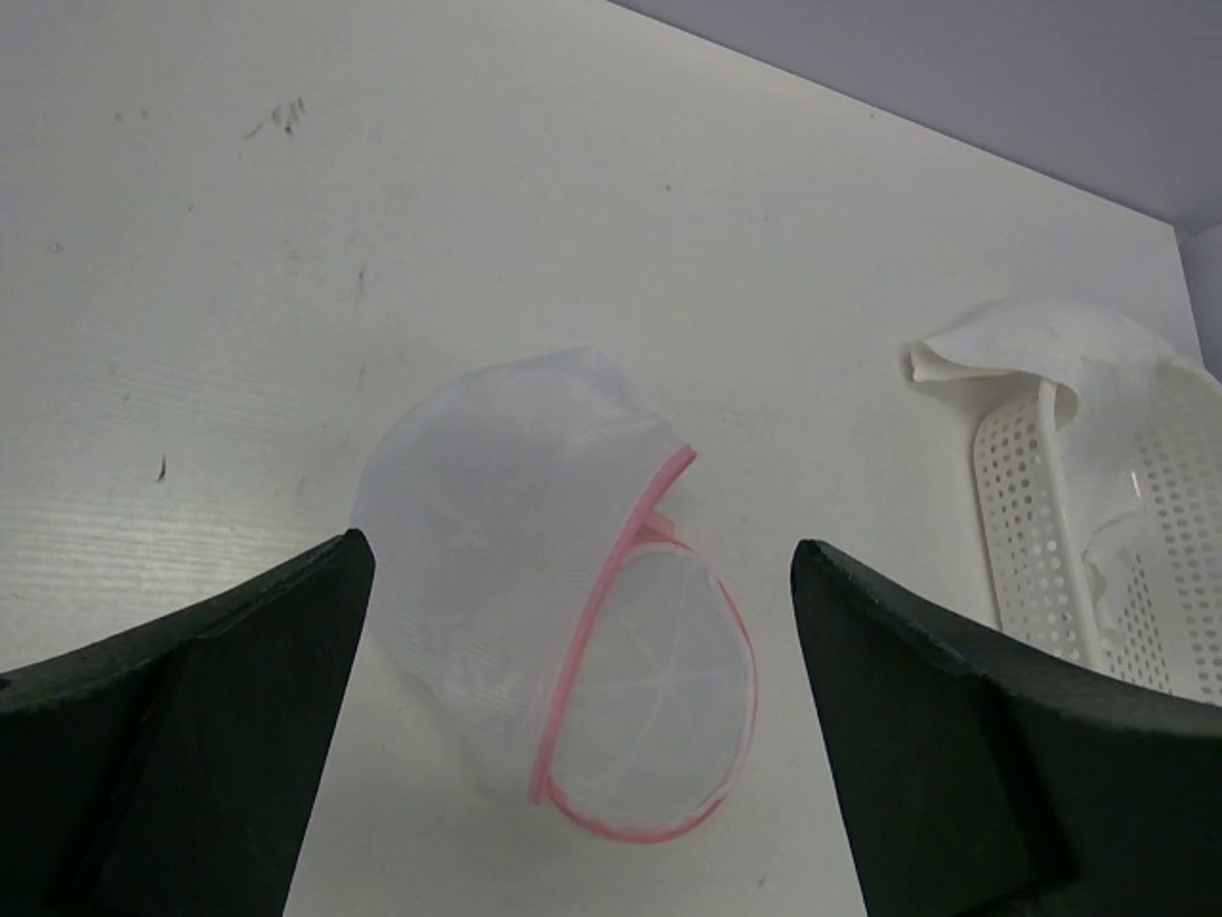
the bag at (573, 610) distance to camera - 41.8 centimeters.
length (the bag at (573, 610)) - 27.0 centimeters.
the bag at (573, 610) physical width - 19.1 centimeters.
